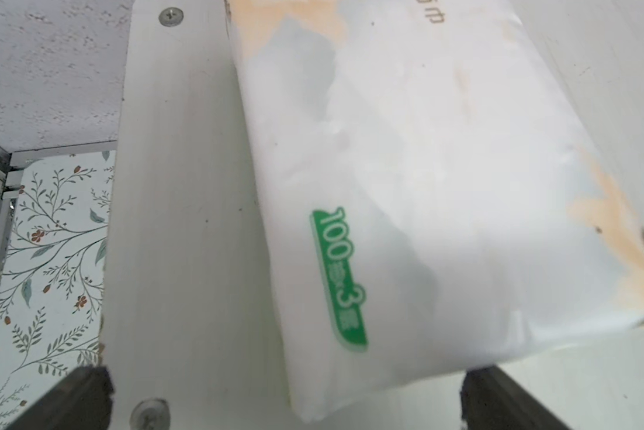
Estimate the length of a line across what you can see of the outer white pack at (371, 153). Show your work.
True size ≈ 8.3 cm
Endpoints: (257, 187), (565, 97)
Size in pixels = √((565 - 257)² + (187 - 97)²) = 321 px
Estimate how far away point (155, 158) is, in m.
0.160
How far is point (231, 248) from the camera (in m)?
0.141
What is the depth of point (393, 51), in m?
0.111
